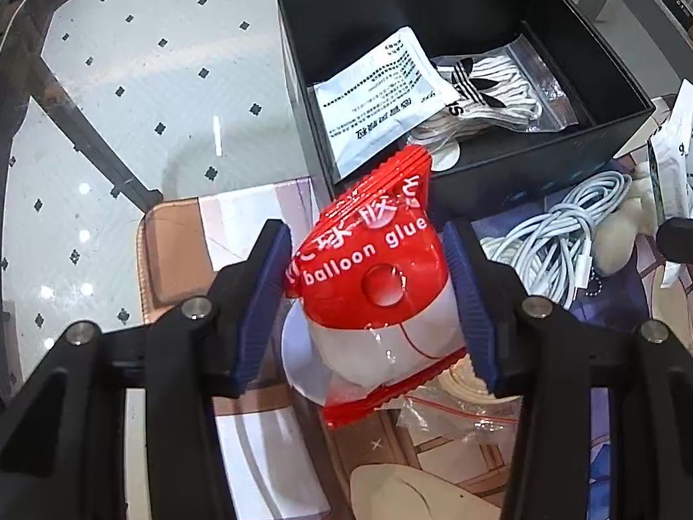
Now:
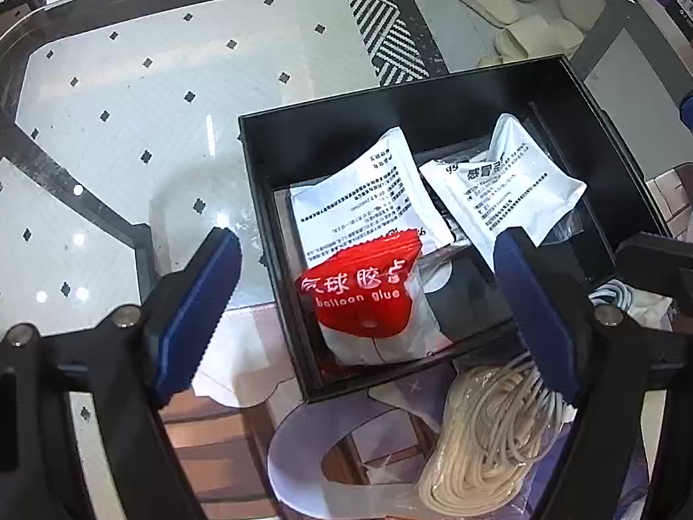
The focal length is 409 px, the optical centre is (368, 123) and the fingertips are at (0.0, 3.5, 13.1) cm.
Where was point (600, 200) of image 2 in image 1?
[590, 94]
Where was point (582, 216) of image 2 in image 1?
[576, 111]
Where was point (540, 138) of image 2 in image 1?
[534, 51]
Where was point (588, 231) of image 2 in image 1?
[581, 121]
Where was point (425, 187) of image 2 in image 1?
[433, 67]
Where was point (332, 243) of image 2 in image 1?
[352, 120]
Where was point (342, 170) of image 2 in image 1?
[360, 59]
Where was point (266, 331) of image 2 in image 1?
[287, 204]
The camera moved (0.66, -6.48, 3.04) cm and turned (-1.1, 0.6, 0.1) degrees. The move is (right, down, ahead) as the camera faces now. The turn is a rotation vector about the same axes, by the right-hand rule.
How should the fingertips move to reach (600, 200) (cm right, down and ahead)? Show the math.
Match in image 1: (590, 94)
Lens distortion: too large to triangulate
Depth by eye ≈ 19.4 cm
Right of the camera ≈ 12.7 cm
Down from the camera ≈ 4.2 cm
Offset = (right, down, depth) − fingertips = (12.7, 4.2, 19.4) − (0.0, 3.5, 13.1) = (12.7, 0.7, 6.3) cm
Is that point where the fingertips would close? no
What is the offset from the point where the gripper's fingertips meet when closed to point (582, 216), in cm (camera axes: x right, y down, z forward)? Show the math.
Match in image 1: (576, 111)
Lens distortion: too large to triangulate
Depth by eye ≈ 20.5 cm
Right of the camera ≈ 12.2 cm
Down from the camera ≈ 5.3 cm
Offset = (right, down, depth) − fingertips = (12.2, 5.3, 20.5) − (0.0, 3.5, 13.1) = (12.2, 1.8, 7.4) cm
Is that point where the fingertips would close? no
